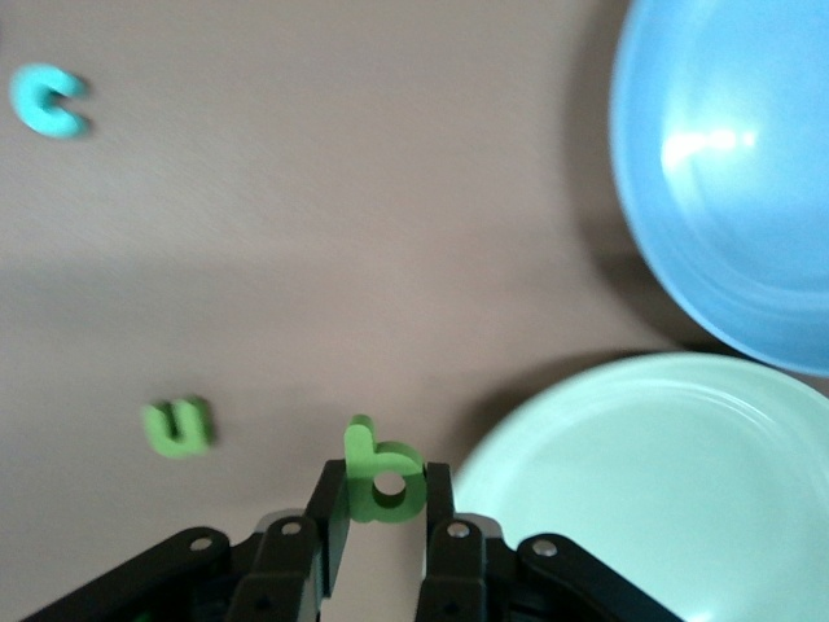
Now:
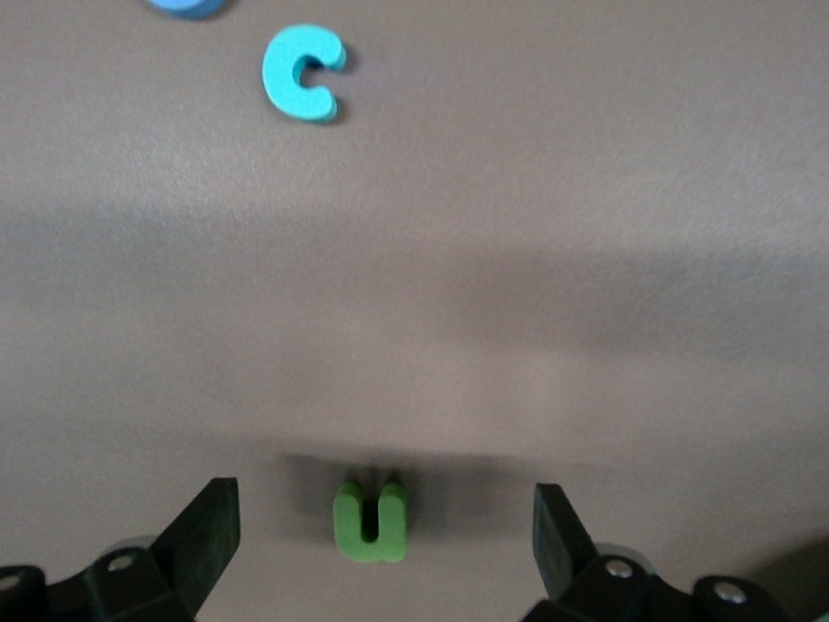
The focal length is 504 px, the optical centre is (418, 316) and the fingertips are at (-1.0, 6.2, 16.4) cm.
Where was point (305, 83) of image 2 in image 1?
[49, 108]
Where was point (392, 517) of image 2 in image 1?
[191, 419]
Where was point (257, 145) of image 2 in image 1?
[30, 160]
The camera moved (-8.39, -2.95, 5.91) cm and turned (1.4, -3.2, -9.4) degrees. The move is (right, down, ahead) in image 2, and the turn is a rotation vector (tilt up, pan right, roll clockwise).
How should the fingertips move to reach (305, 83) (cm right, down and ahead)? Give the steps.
Match in image 1: (49, 108)
Lens distortion: small
With the camera's turn undone = (49, 108) rotated by (-1.4, 3.2, 9.4) degrees = (130, 77)
Disparity in x = 130 - 305 = -175 px
Pixels from centre = 130 - 418 = -288 px
Depth = (focal length × move right - pixels from centre × move ahead) / disparity = (504 × (-8.39) - (-288) × 5.91) / (-175) = (-4228.56 - (-1702.08)) / (-175) = -2526.48 / (-175) = 14.4 cm
Right of the camera = (x - centre x) × depth / focal length = (305 - 418) × 14.4 / 504 = -3.2 cm
Down from the camera = (y - centre y) × depth / focal length = (83 - 316) × 14.4 / 504 = -6.7 cm
From the fingertips = (right, down, depth) - fingertips = (-3.2, -6.7, 14.4) - (-1.0, 6.2, 16.4) = (-2.2, -12.9, -2.0) cm
Between the fingers? no
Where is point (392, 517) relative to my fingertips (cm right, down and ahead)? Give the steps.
Match in image 1: (191, 419)
Lens distortion: small
With the camera's turn undone = (191, 419) rotated by (-1.4, 3.2, 9.4) degrees = (209, 394)
Disparity in x = 209 - 392 = -183 px
Pixels from centre = 209 - 418 = -209 px
Depth = (focal length × move right - pixels from centre × move ahead) / disparity = (504 × (-8.39) - (-209) × 5.91) / (-183) = (-4228.56 - (-1235.19)) / (-183) = -2993.37 / (-183) = 16.4 cm
Right of the camera = (x - centre x) × depth / focal length = (392 - 418) × 16.4 / 504 = -0.8 cm
Down from the camera = (y - centre y) × depth / focal length = (517 - 316) × 16.4 / 504 = 6.5 cm
From the fingertips = (right, down, depth) - fingertips = (-0.8, 6.5, 16.4) - (-1.0, 6.2, 16.4) = (0.2, 0.3, 0.0) cm
Between the fingers? yes
